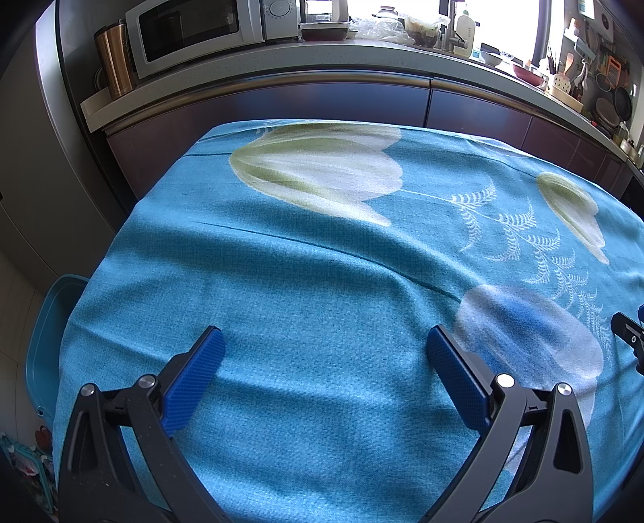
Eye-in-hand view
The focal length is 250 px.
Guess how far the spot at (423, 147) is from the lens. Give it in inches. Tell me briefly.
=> The depth of the spot at (423, 147) is 8.1 inches.
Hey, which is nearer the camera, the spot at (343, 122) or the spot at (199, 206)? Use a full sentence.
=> Checking the spot at (343, 122) against the spot at (199, 206), the one with less depth is the spot at (199, 206).
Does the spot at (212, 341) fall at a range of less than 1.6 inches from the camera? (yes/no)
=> No.
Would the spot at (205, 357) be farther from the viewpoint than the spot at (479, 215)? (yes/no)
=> No.
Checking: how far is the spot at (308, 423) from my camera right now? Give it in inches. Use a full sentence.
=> The picture puts the spot at (308, 423) at a depth of 3.5 inches.
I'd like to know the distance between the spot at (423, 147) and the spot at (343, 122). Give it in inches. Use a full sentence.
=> The actual distance between the spot at (423, 147) and the spot at (343, 122) is close to 3.3 inches.
